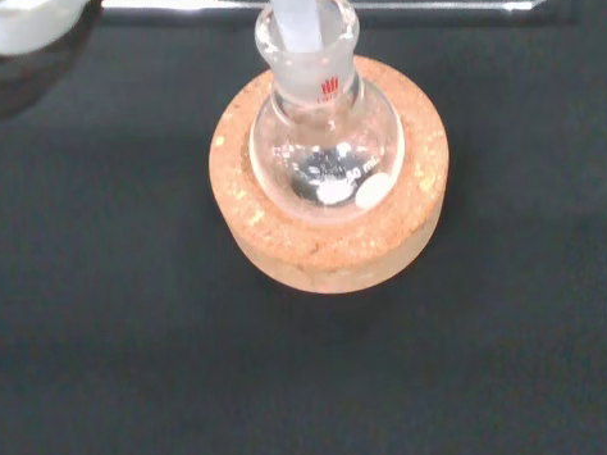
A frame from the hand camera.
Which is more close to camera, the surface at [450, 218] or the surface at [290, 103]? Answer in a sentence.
Pretty sure it's the surface at [290, 103].

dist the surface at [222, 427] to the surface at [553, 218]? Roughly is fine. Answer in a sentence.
That's roughly 13 cm.

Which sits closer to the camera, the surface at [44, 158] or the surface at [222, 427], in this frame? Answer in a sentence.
It's the surface at [222, 427].

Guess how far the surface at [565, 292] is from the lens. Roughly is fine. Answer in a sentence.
It's about 26 cm away.

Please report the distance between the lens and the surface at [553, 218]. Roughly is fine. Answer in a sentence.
The depth is 27 cm.

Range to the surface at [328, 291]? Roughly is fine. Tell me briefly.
Roughly 26 cm from the viewpoint.

